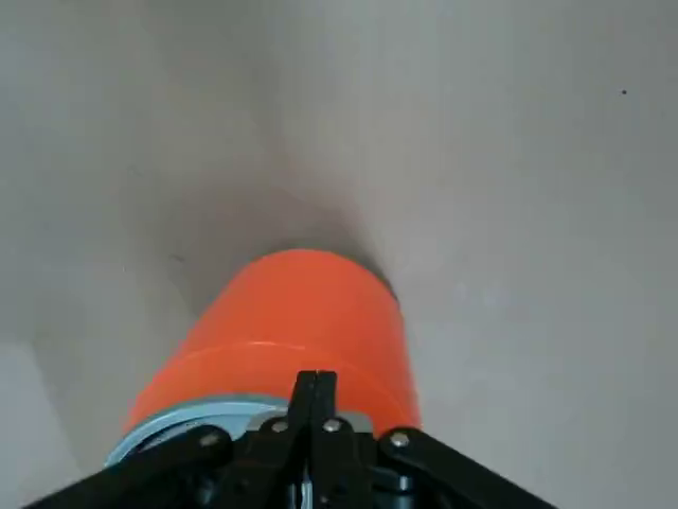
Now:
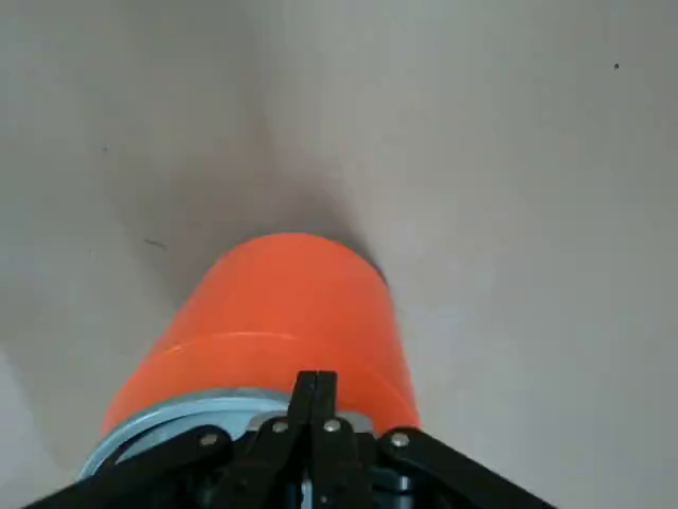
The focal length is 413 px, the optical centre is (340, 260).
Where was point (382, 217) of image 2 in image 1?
[393, 234]
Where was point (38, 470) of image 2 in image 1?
[60, 466]
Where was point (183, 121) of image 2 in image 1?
[206, 140]
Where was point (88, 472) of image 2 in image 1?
[111, 465]
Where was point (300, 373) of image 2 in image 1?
on the gripper
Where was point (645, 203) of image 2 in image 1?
[654, 225]
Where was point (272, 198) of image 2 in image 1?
[287, 214]
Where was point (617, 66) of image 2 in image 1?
[624, 92]
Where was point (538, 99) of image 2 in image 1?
[546, 123]
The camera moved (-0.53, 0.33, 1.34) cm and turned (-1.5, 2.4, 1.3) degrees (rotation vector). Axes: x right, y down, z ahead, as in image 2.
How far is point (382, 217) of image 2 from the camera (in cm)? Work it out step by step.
Same point in image 1: (393, 234)
Lens distortion: small
Corrected for the turn = (393, 234) rotated by (1.5, -2.4, -1.3) degrees = (375, 222)
Parallax in x = 375 − 382 = -7 px, too small to triangulate
Depth ≈ 33.8 cm
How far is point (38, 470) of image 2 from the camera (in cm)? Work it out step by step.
Same point in image 1: (60, 466)
Lens distortion: small
Corrected for the turn = (60, 466) rotated by (1.5, -2.4, -1.3) degrees = (43, 465)
Parallax in x = 43 − 38 = 5 px, too small to triangulate
Depth ≈ 42.2 cm
